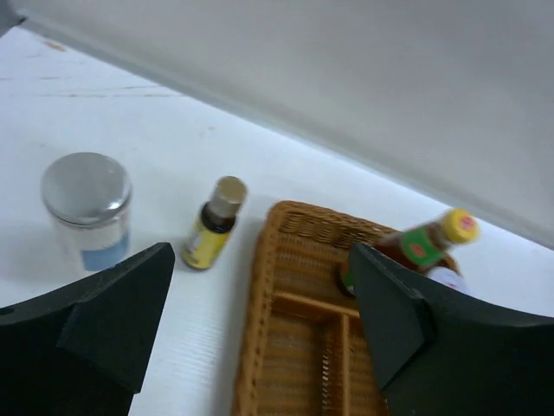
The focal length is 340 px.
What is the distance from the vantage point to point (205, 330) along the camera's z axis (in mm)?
369

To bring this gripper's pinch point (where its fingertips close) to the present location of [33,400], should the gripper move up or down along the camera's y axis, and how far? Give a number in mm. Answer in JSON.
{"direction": "down", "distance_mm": 21}

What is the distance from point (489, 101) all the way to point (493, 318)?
0.532m

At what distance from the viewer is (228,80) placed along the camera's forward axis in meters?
0.534

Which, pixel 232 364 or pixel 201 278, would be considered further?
pixel 201 278

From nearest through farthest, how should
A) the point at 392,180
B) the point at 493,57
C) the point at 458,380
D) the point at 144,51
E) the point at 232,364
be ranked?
the point at 458,380, the point at 232,364, the point at 493,57, the point at 144,51, the point at 392,180

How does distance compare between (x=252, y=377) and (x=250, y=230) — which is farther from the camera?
(x=250, y=230)

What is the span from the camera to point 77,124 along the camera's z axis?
432 millimetres

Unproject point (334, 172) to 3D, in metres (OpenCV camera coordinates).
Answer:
(0.107, -0.068, 0.564)

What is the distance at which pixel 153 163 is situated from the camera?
445mm

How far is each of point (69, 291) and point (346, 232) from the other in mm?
394

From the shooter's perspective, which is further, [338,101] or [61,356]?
[338,101]

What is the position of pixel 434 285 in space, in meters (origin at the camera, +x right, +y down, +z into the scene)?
(0.046, 0.020, 0.093)

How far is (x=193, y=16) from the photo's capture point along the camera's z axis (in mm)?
459

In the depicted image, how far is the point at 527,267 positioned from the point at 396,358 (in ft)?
2.347

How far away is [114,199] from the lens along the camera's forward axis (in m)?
0.249

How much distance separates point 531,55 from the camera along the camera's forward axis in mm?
421

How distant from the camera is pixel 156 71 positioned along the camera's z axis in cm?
53.1

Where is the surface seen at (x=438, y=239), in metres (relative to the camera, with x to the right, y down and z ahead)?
(0.158, 0.025, 0.317)

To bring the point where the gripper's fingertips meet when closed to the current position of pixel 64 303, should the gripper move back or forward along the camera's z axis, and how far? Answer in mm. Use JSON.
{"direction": "back", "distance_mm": 68}

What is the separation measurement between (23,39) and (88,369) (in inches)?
21.99

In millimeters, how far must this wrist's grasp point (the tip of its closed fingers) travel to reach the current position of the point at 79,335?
82

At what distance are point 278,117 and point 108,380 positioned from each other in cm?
52.7

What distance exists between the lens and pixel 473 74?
1.483 feet

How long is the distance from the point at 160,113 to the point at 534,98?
0.528 metres

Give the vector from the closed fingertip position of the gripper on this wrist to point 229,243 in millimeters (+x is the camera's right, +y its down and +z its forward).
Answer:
(-47, 23, 280)

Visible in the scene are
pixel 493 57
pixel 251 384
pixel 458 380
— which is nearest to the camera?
pixel 458 380
